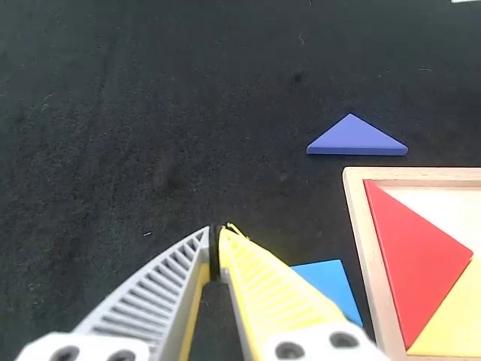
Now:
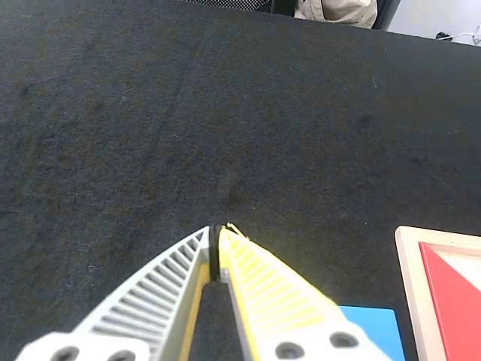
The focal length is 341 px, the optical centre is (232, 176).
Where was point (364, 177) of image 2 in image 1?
[301, 136]
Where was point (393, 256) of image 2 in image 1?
[337, 207]
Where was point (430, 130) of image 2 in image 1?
[361, 76]
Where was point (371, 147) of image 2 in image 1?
[305, 105]
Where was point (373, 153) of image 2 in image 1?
[308, 111]
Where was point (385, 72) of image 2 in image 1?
[311, 27]
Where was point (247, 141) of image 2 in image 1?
[180, 124]
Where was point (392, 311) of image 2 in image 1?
[339, 261]
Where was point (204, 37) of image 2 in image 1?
[122, 25]
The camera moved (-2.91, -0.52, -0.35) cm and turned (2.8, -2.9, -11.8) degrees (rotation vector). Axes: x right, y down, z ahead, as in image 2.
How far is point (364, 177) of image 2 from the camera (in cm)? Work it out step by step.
In image 1: (301, 136)
Lens distortion: small
Corrected for the turn = (301, 136) rotated by (-2.8, 2.9, 11.8) degrees = (324, 169)
Parallax in x = 324 - 364 = -40 px
Pixels from centre = 324 - 232 = 92 px
Depth = (focal length * move right - pixels from centre * move ahead) / parallax = (341 * (-2.91) - 92 * (-0.35)) / (-40) = (-992.31 - (-32.2)) / (-40) = -960.11 / (-40) = 24.0 cm
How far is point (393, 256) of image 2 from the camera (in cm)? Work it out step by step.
In image 1: (337, 207)
Lens distortion: small
Corrected for the turn = (337, 207) rotated by (-2.8, 2.9, 11.8) degrees = (346, 248)
Parallax in x = 346 - 393 = -47 px
Pixels from centre = 346 - 232 = 114 px
Depth = (focal length * move right - pixels from centre * move ahead) / parallax = (341 * (-2.91) - 114 * (-0.35)) / (-47) = (-992.31 - (-39.9)) / (-47) = -952.41 / (-47) = 20.3 cm
